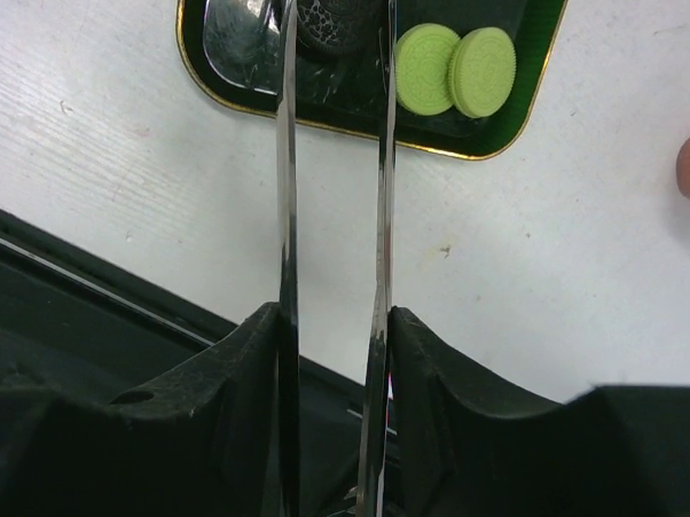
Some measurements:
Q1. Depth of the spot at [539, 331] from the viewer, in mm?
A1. 336 millimetres

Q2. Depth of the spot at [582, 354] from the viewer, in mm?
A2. 358 millimetres

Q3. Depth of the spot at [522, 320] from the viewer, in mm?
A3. 328 millimetres

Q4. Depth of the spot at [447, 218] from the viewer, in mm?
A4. 280 millimetres

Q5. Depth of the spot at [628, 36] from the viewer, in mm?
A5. 269 millimetres

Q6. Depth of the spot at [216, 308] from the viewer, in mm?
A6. 260 millimetres

